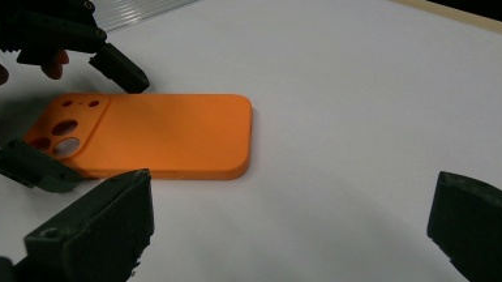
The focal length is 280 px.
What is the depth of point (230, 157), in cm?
18.1
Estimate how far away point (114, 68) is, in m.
0.220
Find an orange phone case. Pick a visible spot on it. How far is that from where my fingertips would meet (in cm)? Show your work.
Where the fingertips would meet: at (284, 173), depth ≈ 11.2 cm
Orange phone case: at (111, 133), depth ≈ 19.3 cm
Ahead = object depth − fingertip depth = 19.3 − 11.2 = 8.1 cm
Right of the fingertips ≈ -11.2 cm
Down from the fingertips ≈ -2.2 cm
Straight-line distance = √(ahead² + right² + down²) = √(8.1² + (-11.2)² + (-2.2)²) = 14.0 cm
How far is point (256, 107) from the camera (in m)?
0.229
